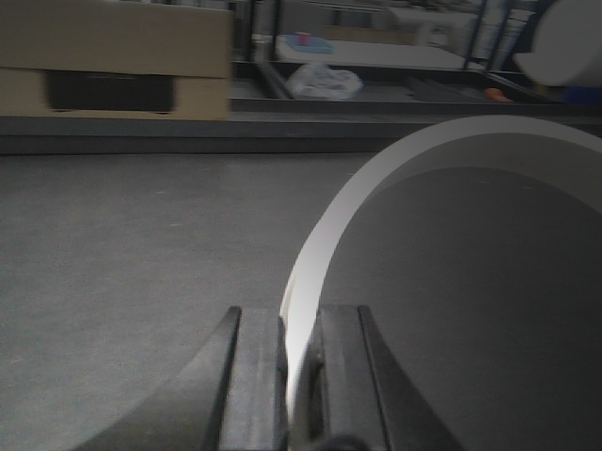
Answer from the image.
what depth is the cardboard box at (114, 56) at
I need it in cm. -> roughly 92.2 cm
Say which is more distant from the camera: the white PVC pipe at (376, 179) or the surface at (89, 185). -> the surface at (89, 185)
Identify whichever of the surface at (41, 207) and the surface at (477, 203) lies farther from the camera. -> the surface at (477, 203)
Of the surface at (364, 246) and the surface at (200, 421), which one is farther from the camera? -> the surface at (364, 246)
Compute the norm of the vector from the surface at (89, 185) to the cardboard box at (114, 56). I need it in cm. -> roughly 26.6 cm
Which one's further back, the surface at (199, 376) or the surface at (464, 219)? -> the surface at (464, 219)
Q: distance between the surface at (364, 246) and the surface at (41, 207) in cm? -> roughly 51.9 cm
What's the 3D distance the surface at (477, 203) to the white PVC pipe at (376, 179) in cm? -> roughly 76.5 cm
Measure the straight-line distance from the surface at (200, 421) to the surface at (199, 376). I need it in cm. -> roughly 1.4 cm
